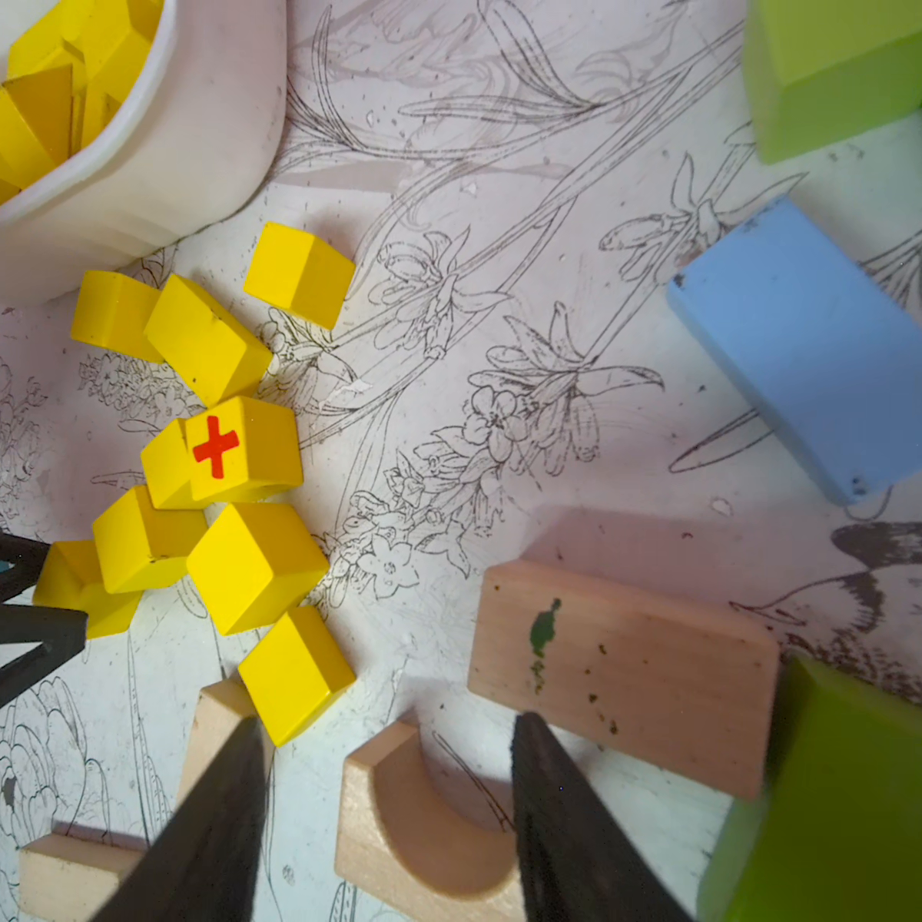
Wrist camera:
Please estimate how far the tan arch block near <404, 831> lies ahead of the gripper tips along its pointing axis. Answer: I'd say 2.0 centimetres.
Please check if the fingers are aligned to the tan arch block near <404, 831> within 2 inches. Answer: No.
